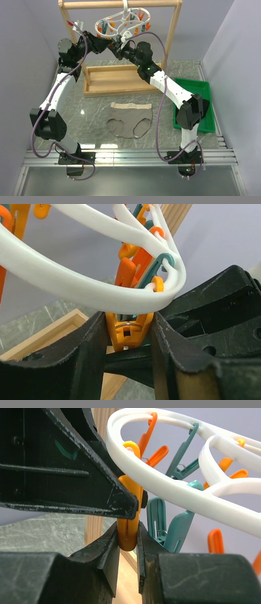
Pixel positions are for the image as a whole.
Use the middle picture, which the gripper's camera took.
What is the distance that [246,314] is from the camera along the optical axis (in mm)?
162

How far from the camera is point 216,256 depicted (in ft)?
2.533

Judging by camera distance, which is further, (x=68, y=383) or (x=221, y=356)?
(x=221, y=356)

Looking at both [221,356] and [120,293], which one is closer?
[120,293]

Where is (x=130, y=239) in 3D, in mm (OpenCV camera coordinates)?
(0, -38, 141)

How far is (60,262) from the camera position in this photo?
635mm

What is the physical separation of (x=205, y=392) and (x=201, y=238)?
80.5cm

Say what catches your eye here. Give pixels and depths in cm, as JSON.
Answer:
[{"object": "orange clothespin", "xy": [128, 321], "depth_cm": 14.3}]

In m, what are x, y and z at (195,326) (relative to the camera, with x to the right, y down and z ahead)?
(0.052, 0.019, 0.186)

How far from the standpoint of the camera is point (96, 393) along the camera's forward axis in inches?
4.49

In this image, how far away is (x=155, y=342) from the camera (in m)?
0.108

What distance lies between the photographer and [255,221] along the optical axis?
0.672 meters

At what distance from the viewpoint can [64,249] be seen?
60.8 cm

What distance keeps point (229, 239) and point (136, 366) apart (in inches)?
27.39

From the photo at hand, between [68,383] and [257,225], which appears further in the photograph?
[257,225]

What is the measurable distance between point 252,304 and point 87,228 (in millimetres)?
548

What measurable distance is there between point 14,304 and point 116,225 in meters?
0.539

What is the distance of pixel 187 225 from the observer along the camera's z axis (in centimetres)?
78.4
